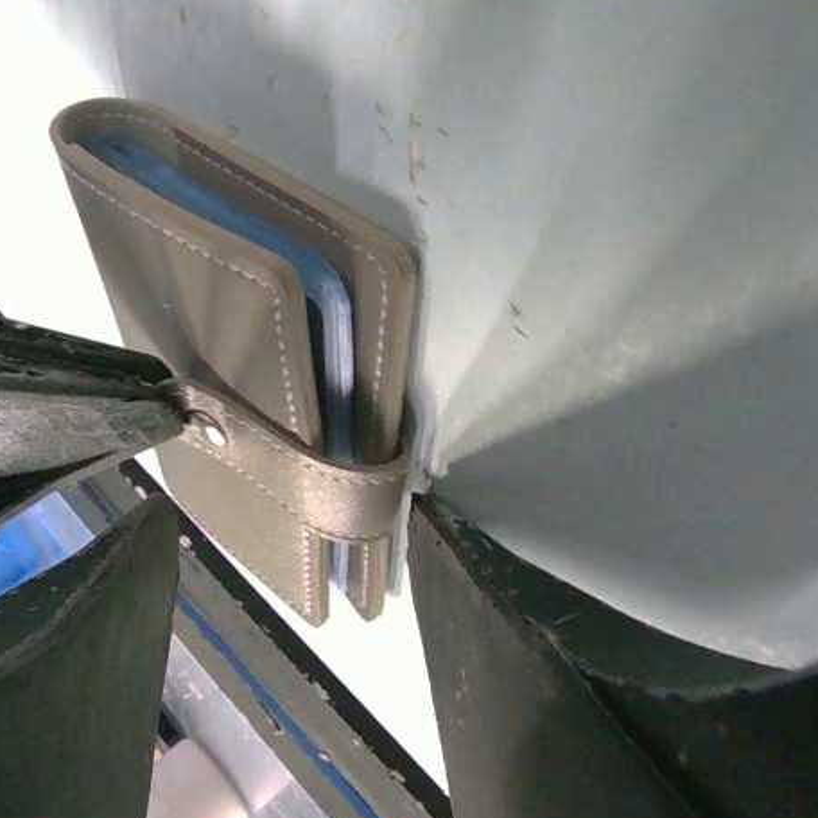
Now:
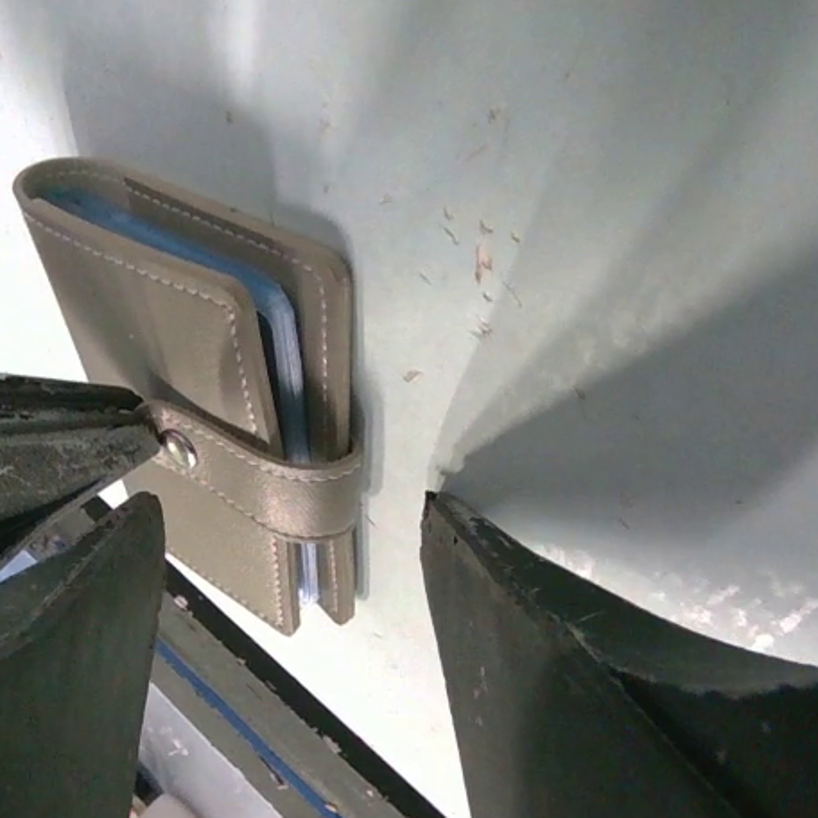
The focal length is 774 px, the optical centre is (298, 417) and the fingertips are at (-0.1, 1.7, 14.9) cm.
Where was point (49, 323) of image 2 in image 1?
[88, 276]
